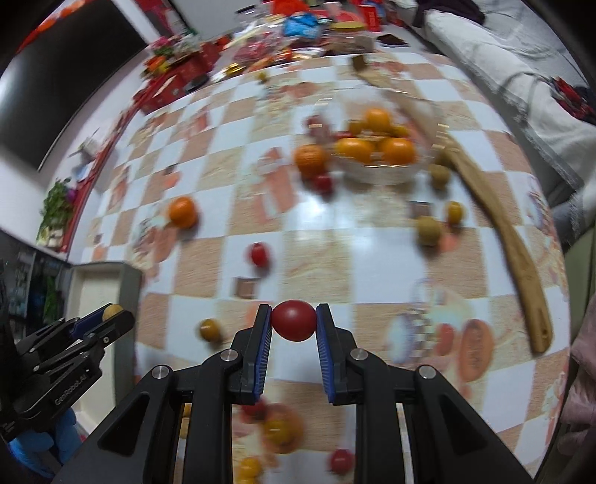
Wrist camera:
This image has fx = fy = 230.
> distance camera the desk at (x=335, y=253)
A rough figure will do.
~8 inches
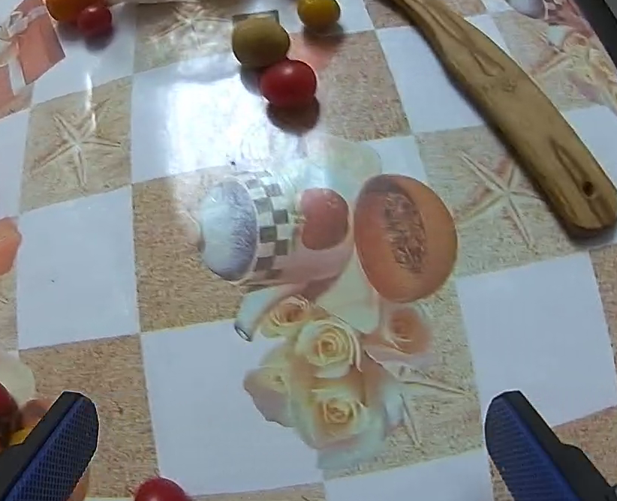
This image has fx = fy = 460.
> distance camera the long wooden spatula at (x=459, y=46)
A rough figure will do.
~8 inches
